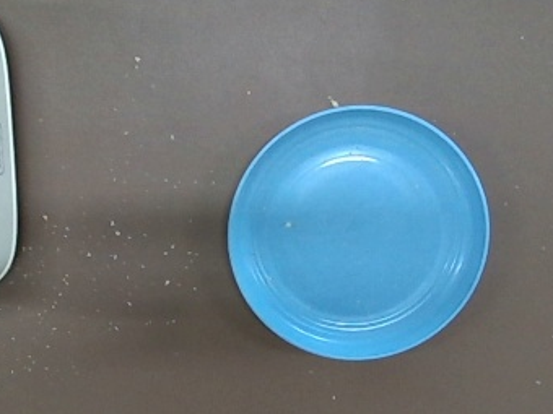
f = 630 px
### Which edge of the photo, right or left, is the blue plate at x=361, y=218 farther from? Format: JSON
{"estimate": "left"}

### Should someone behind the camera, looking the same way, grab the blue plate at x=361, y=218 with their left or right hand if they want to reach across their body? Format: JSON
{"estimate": "left"}

